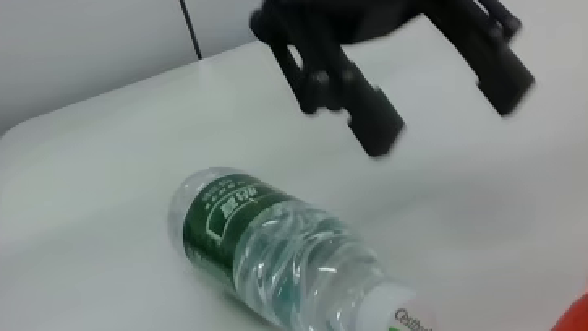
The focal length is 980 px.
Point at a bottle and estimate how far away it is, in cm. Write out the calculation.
Pixel: (298, 268)
Edges: (265, 322), (339, 219)
Size in the image = √((339 − 265)² + (322 − 219)²) = 127 px
True size ≈ 6.1 cm
Depth = focal length × true size / size in the image = 980 × 6.1 / 127 = 47.1 cm
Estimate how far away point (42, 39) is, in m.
0.874
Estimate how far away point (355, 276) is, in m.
0.428
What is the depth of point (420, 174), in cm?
59.3
